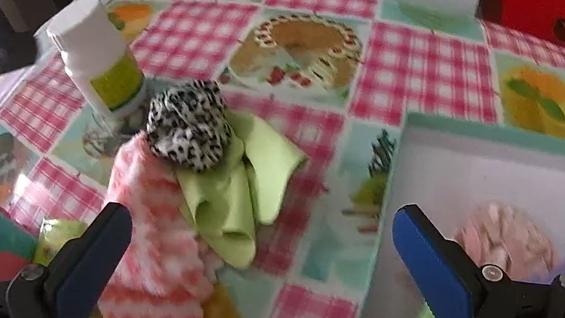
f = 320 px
(1) To centre the leopard-print scrunchie in a zoomed-in view, which direction should the view window pan, right or left?
(A) left (B) right
Solution: A
(2) Which side of centre, right or left, is the only one the part of the pink-and-white zigzag cloth at (156, 263) is absent from?
(A) right (B) left
Solution: A
